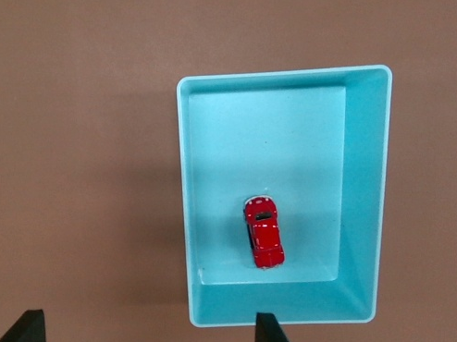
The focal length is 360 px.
> Considering only the vertical axis of the image, is the red car down or up from the blue box near (299, 137)?
down
> Assess: is the red car too wide for a finger spread of 0.026 m?
Yes
> Which horizontal direction must the blue box near (299, 137) itself travel to be centred in the picture?
left
